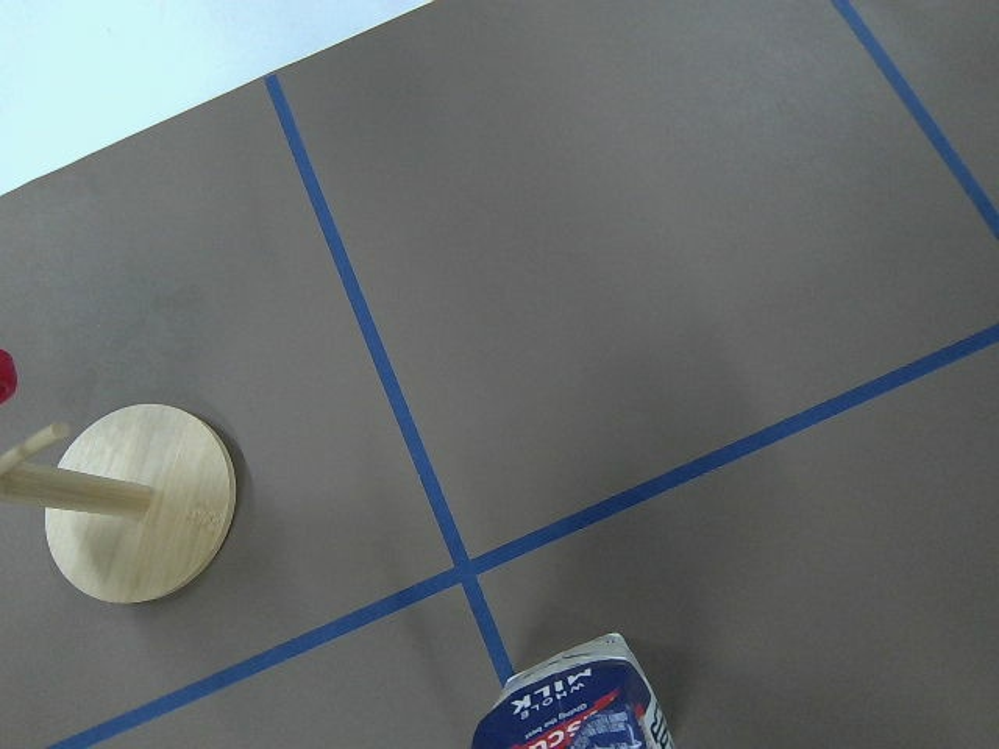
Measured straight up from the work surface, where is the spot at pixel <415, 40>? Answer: Measured up from the work surface, the spot at pixel <415, 40> is at 0.0 inches.
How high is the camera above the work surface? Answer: The lens's height over the work surface is 18.0 inches.
